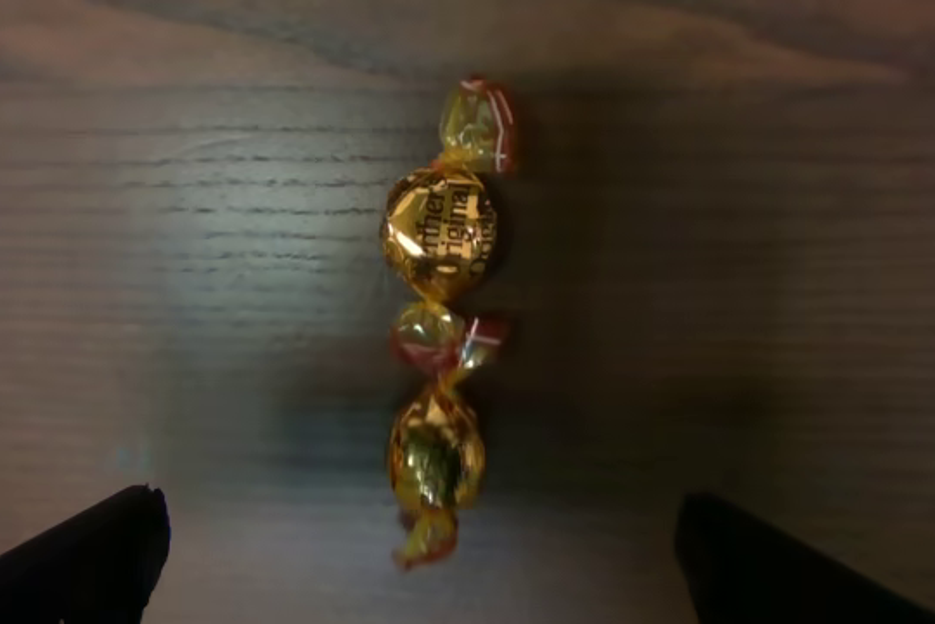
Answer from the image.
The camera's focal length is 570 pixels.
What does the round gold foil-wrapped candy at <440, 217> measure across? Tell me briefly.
The width across the round gold foil-wrapped candy at <440, 217> works out to 2.1 cm.
